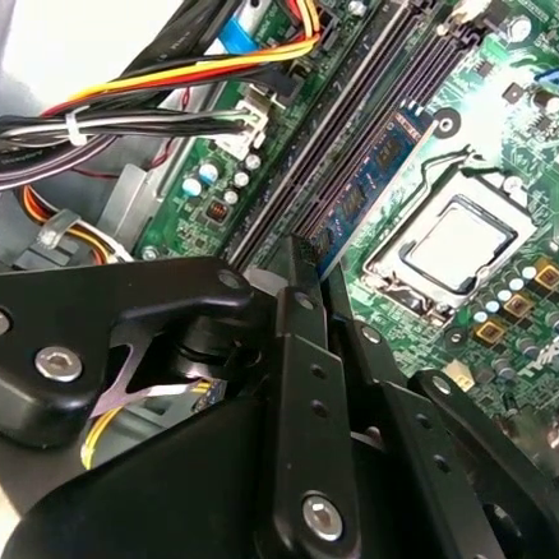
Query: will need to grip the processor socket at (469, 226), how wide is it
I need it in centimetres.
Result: 7.0 cm.
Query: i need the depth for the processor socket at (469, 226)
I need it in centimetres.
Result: 21.4 cm.
